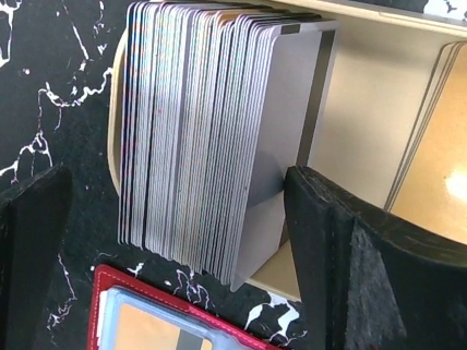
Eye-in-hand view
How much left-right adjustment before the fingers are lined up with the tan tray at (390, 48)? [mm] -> 76 to the right
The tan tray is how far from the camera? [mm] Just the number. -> 151
